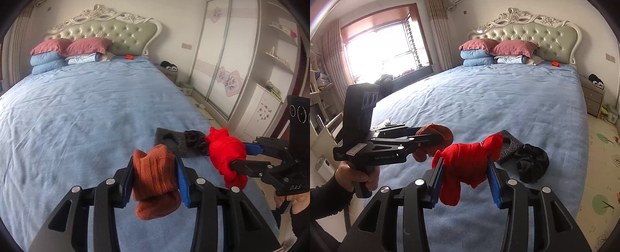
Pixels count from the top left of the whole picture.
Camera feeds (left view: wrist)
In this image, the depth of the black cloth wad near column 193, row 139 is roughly 26cm.
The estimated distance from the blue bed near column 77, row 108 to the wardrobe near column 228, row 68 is 168cm.
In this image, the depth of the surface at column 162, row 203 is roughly 9cm.
